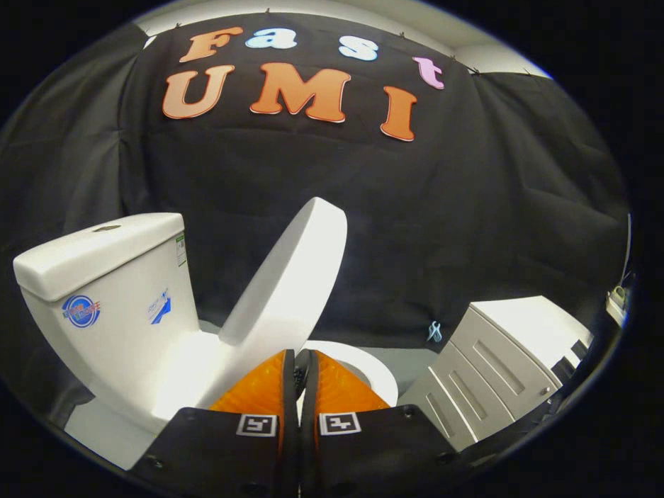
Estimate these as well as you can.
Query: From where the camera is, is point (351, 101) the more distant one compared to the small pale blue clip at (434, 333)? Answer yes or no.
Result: No
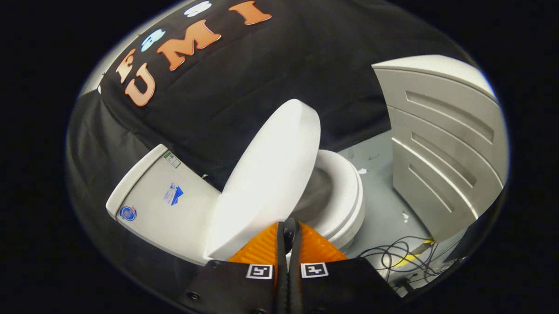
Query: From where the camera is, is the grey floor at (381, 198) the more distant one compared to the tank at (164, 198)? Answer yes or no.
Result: Yes
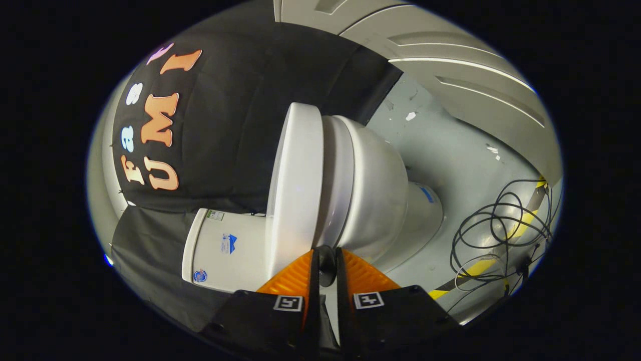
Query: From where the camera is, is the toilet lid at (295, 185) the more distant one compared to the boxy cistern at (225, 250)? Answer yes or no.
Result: No
